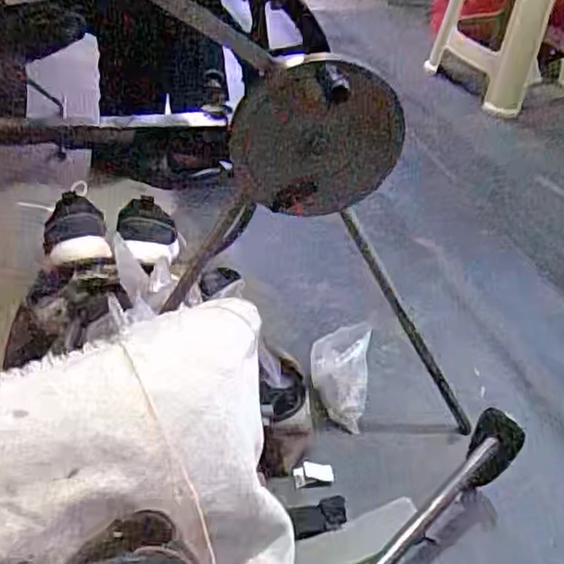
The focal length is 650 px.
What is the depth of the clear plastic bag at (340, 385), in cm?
87.7
